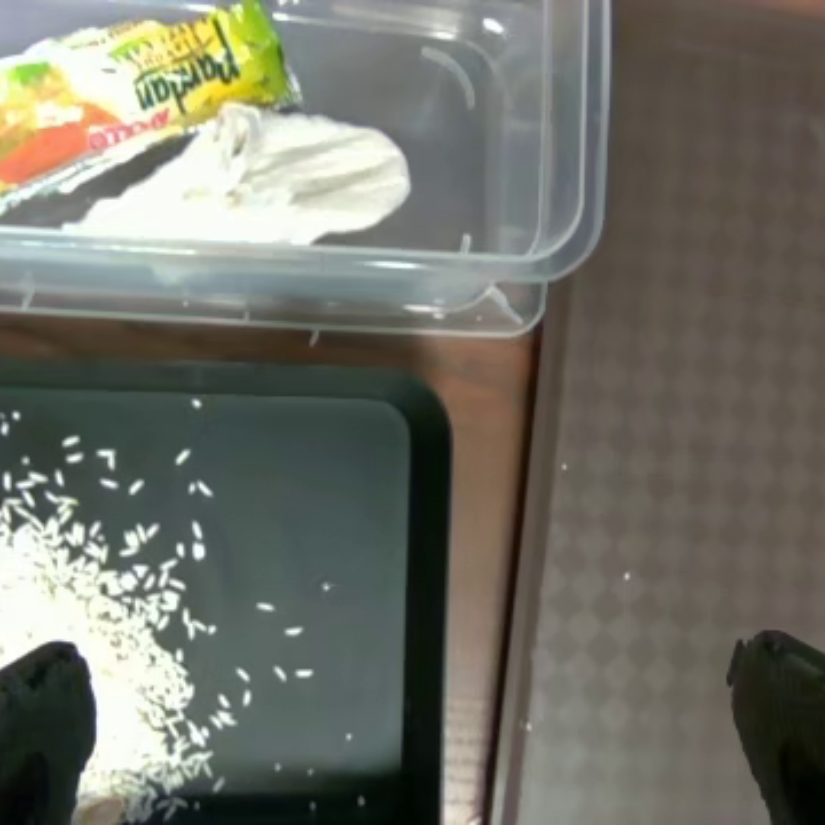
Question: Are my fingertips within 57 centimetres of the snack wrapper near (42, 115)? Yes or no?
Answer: yes

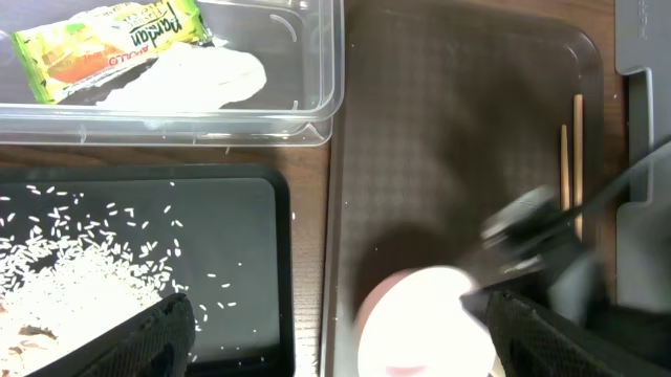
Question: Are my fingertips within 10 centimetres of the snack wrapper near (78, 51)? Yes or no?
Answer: no

